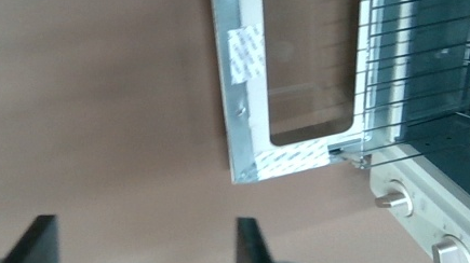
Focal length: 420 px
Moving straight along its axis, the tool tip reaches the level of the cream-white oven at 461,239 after 17 cm.
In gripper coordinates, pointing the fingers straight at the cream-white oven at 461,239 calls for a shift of 24 cm right and 10 cm down.
